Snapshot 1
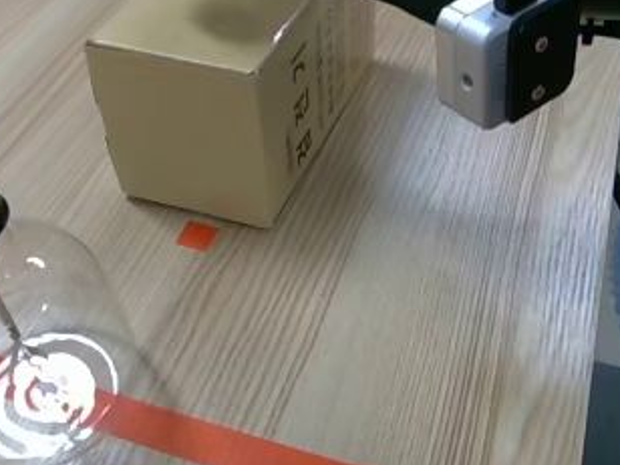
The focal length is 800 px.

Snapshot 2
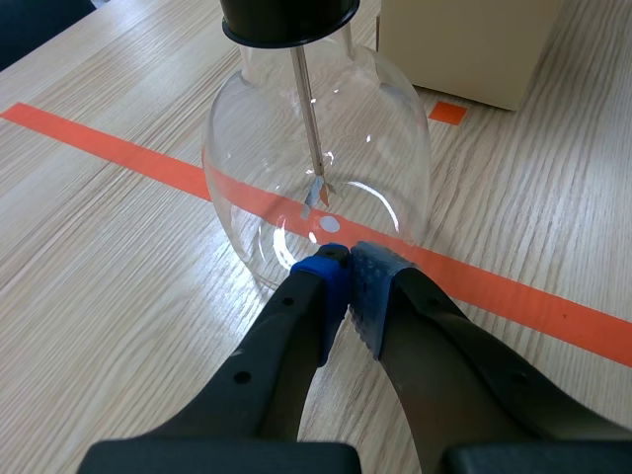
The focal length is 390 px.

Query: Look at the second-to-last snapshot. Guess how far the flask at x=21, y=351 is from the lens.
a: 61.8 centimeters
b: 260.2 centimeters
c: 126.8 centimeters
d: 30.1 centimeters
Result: d
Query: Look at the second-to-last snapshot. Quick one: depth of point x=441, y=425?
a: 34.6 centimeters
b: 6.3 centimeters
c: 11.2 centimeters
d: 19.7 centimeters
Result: a
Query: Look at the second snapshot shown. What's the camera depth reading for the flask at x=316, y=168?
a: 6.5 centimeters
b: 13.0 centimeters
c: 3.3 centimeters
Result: b
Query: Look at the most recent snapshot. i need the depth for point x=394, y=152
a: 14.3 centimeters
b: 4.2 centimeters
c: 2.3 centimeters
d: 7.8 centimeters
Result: a
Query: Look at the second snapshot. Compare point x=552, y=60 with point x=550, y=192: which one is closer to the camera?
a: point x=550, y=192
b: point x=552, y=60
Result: a
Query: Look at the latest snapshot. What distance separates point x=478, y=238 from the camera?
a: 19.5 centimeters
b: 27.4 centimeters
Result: a
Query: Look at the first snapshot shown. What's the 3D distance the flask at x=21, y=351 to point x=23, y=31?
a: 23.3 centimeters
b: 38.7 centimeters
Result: b
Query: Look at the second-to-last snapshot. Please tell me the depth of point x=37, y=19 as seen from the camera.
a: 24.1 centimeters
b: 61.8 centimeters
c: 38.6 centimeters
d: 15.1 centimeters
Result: b
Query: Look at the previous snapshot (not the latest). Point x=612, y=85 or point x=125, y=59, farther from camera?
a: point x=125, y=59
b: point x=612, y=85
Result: b
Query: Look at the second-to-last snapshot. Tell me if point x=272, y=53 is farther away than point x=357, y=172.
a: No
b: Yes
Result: a
